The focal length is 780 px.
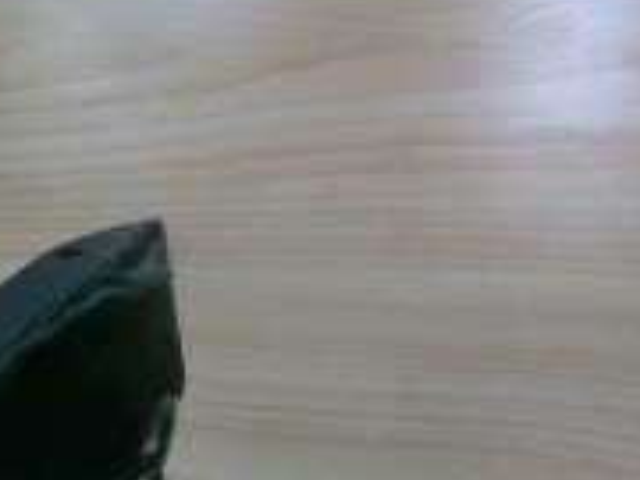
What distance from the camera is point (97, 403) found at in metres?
0.079

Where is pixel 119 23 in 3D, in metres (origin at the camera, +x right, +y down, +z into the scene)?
(-0.060, -0.067, 0.253)

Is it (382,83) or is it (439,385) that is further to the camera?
(382,83)

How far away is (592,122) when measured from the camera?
0.188 meters

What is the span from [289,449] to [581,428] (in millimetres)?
51

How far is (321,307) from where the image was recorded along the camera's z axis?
0.161 metres

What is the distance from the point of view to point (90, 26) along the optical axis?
0.254 m

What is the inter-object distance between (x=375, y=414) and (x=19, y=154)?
121 millimetres

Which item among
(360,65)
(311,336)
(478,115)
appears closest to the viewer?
(311,336)

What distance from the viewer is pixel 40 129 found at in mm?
218

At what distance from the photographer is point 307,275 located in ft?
0.549

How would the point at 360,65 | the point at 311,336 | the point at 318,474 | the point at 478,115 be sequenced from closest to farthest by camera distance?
the point at 318,474
the point at 311,336
the point at 478,115
the point at 360,65

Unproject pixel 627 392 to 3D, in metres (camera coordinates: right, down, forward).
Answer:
(0.056, 0.028, 0.134)

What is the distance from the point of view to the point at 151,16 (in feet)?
0.831

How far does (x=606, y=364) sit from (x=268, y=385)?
0.207 ft

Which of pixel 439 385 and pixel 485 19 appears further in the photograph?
pixel 485 19

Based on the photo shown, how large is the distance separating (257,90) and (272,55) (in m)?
0.017

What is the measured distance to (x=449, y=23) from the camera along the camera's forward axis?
0.229 m

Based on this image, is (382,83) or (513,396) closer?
(513,396)

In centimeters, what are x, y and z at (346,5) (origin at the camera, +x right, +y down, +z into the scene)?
(0.9, -7.4, 24.4)

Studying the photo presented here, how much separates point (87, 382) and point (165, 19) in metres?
0.194

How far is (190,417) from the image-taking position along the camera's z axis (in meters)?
0.148

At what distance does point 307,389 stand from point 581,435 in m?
0.051
